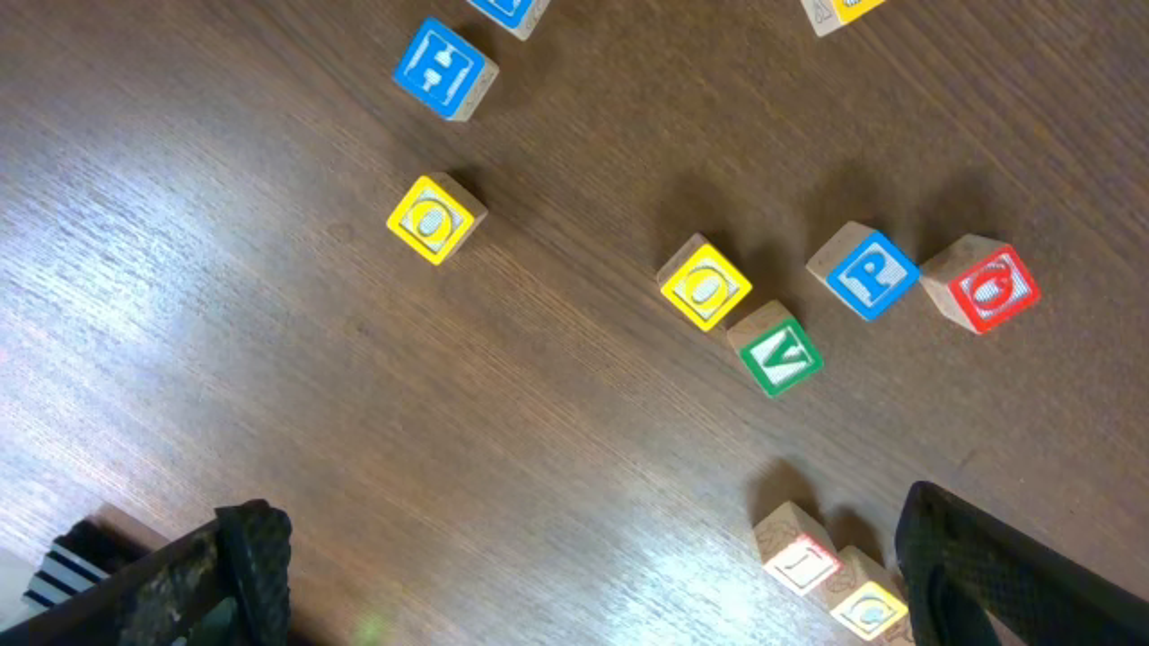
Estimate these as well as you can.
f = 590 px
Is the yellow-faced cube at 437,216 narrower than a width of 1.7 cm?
No
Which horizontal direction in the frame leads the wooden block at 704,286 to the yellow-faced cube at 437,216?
Left
